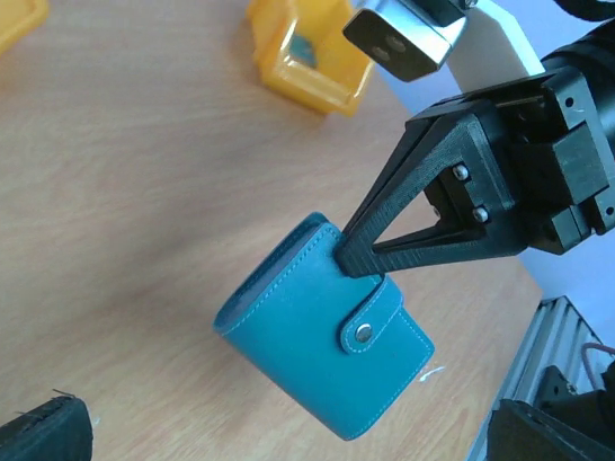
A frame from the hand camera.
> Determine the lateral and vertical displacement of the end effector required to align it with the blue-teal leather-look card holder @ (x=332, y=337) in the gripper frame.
right 20 mm and down 49 mm
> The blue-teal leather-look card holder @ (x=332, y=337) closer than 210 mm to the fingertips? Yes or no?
yes
